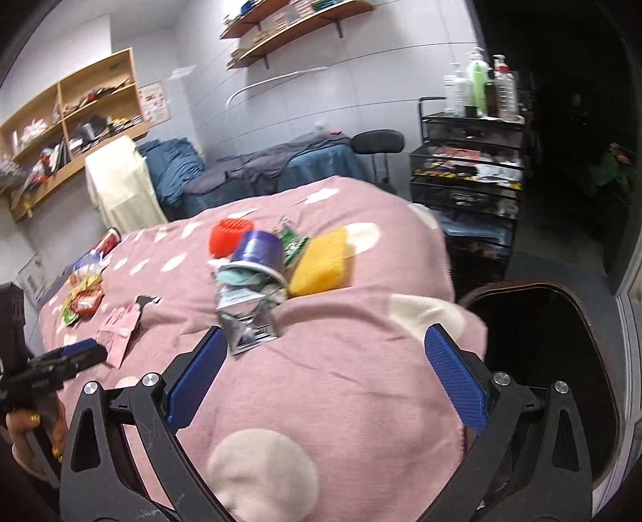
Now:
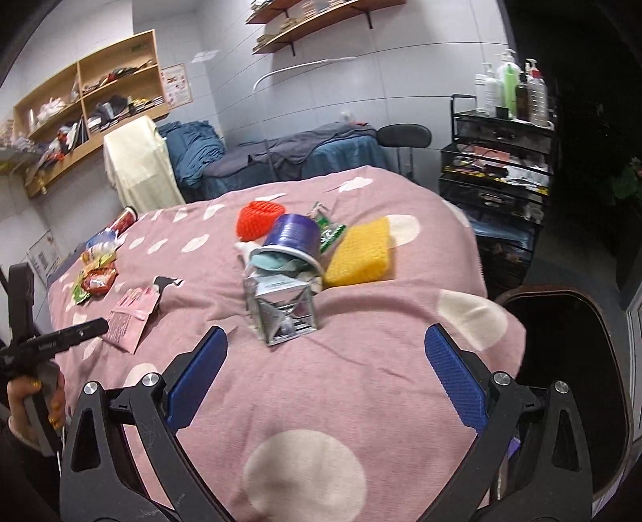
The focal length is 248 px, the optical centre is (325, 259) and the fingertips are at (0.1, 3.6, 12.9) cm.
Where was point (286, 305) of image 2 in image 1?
[245, 316]
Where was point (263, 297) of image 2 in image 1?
[224, 310]
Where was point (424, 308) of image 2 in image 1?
[374, 313]
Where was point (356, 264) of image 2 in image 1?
[313, 274]
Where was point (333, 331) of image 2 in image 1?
[290, 339]
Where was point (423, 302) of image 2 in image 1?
[373, 308]
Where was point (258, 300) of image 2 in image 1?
[219, 313]
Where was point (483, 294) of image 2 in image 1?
[448, 295]
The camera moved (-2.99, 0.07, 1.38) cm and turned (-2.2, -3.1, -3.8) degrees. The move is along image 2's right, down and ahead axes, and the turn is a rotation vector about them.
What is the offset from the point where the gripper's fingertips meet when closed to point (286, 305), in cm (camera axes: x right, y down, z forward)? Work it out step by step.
Same point in image 1: (245, 316)
Lens distortion: too large to triangulate
Depth by eye ≈ 19.6 cm
Right of the camera = (x - centre x) * depth / focal length = (286 - 325) * 19.6 / 248 = -3.1 cm
Down from the camera = (y - centre y) * depth / focal length = (305 - 259) * 19.6 / 248 = 3.6 cm
From the fingertips = (right, down, depth) - fingertips = (-3.1, 3.6, 19.6) - (0.1, 3.6, 12.9) = (-3.2, 0.0, 6.7) cm
Between the fingers? no
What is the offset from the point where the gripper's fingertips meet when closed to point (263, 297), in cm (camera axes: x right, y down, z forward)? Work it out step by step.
Same point in image 1: (224, 310)
Lens distortion: too large to triangulate
Depth by eye ≈ 18.8 cm
Right of the camera ≈ -4.9 cm
Down from the camera ≈ 3.0 cm
From the fingertips = (right, down, depth) - fingertips = (-4.9, 3.0, 18.8) - (0.1, 3.6, 12.9) = (-5.0, -0.6, 5.9) cm
Between the fingers? no
